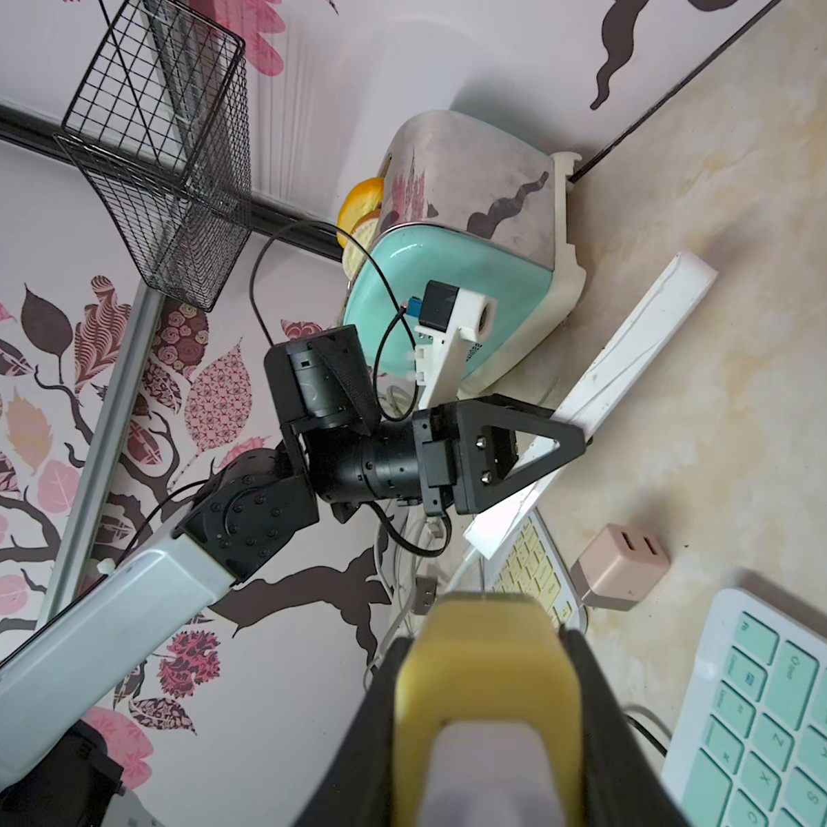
- Guess how far the mint-keyed wireless keyboard is from the lens. Give it in inches. Number only.
= 7.6
- What gripper opening do I need for the pink charger? Give it in inches. Number only.
= 2.2
